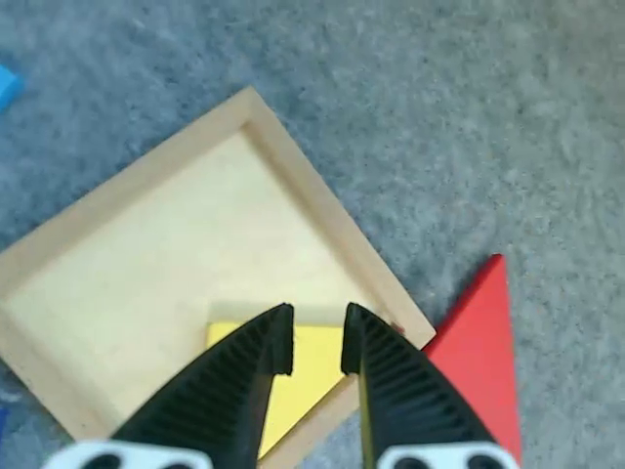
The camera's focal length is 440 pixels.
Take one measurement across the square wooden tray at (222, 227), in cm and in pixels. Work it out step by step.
True span ≈ 12.1 cm
Edge pixels: (49, 410), (344, 209)
Span in pixels = sqrt((344 - 49)^2 + (410 - 209)^2) = 357 px
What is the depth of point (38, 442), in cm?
14.8
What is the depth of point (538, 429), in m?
0.198
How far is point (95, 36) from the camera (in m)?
0.160
